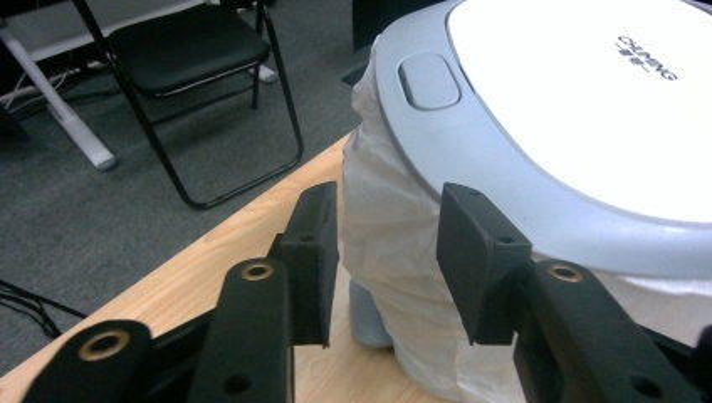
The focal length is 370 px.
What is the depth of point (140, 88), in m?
0.875
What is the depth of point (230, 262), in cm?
37.5
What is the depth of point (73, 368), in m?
0.051
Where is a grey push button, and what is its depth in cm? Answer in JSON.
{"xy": [430, 88], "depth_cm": 15.0}
